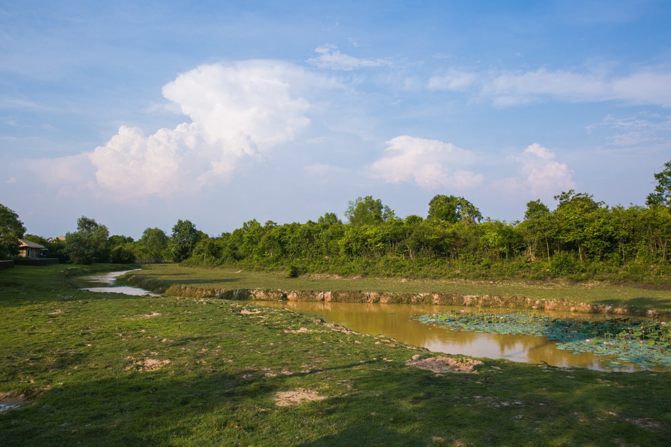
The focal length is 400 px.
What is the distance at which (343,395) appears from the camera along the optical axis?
6.49 metres

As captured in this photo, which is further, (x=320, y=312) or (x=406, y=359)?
(x=320, y=312)

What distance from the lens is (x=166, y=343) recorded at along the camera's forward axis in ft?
33.3

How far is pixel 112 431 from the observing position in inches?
200

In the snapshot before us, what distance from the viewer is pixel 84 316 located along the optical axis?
13989mm

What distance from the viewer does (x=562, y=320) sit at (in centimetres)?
1582

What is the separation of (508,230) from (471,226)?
4.84 metres

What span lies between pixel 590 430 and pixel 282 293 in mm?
21504

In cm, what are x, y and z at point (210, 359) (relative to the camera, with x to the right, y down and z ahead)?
(-270, 295, 870)

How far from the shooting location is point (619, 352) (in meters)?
11.2

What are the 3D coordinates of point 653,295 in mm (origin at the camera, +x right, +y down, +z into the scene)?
(16257, 3684, 20011)

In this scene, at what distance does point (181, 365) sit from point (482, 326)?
1182cm

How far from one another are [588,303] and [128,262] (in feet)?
254

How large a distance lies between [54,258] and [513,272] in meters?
64.8

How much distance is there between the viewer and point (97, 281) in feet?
126

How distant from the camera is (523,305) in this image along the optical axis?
20.0m

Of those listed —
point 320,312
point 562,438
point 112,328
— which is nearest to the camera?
point 562,438

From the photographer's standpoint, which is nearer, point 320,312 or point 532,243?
point 320,312

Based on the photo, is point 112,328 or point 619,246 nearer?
point 112,328

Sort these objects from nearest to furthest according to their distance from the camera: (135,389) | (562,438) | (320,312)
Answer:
(562,438)
(135,389)
(320,312)

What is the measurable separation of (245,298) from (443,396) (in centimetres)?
1982

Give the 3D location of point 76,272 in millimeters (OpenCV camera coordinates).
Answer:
(-30047, 5754, 46905)

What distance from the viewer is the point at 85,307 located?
15.9 meters
